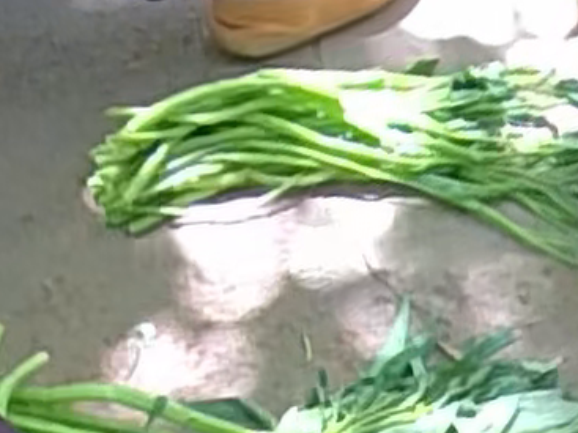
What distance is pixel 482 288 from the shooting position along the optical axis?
0.934 meters

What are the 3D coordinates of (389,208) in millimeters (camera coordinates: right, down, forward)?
(87, -7, 987)

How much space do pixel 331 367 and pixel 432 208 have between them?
0.178 m

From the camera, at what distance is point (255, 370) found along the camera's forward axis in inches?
35.22

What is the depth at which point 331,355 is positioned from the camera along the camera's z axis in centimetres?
89.6

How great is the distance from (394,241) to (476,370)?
15.6 cm

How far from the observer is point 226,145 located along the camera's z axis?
3.270ft

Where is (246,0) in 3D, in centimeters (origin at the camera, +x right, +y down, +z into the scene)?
(-3.9, -20.0, 109.5)

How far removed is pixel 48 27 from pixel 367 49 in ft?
1.028

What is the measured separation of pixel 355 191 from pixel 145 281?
19.7cm

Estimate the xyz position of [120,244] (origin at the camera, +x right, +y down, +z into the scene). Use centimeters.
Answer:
(-14.3, 2.5, 98.9)

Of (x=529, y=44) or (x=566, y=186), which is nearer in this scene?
(x=566, y=186)

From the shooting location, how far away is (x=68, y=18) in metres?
1.191

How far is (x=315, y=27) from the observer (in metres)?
1.121

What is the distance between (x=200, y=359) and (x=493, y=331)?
0.232 meters

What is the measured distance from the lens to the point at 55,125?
43.23 inches

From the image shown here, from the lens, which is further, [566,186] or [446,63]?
[446,63]

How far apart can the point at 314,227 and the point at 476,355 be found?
0.634 feet

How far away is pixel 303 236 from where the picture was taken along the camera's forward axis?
983 millimetres

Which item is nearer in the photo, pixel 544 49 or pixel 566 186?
pixel 566 186

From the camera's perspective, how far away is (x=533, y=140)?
1023 millimetres
